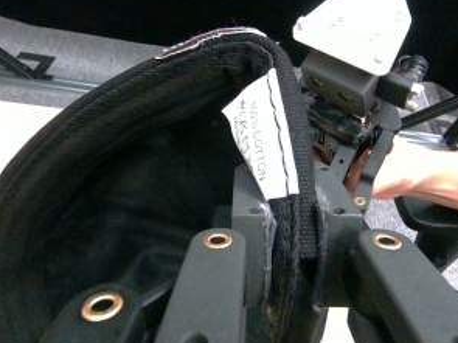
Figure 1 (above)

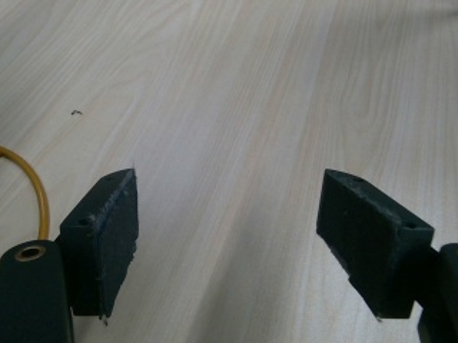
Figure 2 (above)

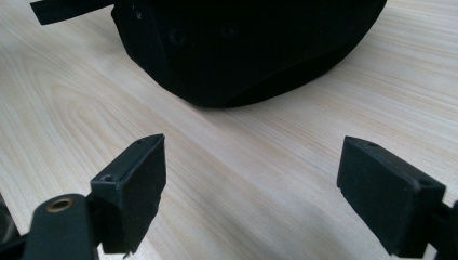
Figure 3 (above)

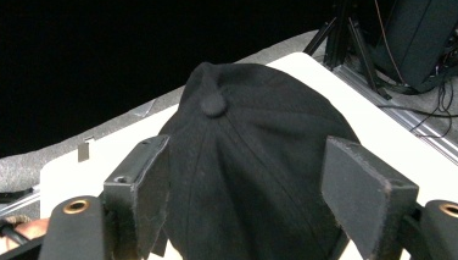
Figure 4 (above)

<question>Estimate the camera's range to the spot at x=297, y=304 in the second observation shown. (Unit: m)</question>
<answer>0.161</answer>
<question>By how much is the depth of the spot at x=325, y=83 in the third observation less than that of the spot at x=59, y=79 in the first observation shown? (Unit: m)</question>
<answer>1.096</answer>
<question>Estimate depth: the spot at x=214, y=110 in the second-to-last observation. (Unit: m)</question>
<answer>0.171</answer>
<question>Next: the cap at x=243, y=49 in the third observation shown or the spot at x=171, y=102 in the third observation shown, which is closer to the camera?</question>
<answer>cap at x=243, y=49 in the third observation shown</answer>
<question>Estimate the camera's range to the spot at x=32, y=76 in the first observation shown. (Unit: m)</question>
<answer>1.250</answer>
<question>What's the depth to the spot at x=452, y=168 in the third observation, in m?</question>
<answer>0.123</answer>
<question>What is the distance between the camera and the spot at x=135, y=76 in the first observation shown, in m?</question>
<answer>0.105</answer>
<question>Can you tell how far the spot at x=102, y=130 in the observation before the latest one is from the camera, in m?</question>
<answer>0.176</answer>
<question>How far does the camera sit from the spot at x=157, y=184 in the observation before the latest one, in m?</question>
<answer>0.080</answer>
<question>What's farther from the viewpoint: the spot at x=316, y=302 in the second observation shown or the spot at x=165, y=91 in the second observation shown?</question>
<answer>spot at x=165, y=91 in the second observation shown</answer>
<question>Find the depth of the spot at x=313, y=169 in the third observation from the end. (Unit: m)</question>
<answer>0.202</answer>
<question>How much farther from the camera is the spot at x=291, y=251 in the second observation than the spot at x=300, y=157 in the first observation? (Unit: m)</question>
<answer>0.086</answer>
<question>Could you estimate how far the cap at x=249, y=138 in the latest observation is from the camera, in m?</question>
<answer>0.158</answer>
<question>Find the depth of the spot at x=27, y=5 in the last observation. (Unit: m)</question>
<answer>0.812</answer>
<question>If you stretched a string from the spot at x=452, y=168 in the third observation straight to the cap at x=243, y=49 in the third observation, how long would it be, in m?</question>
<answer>0.127</answer>
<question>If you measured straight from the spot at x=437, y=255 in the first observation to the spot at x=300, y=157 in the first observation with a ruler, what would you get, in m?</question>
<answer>0.455</answer>
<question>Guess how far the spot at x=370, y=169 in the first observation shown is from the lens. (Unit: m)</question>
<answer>0.191</answer>
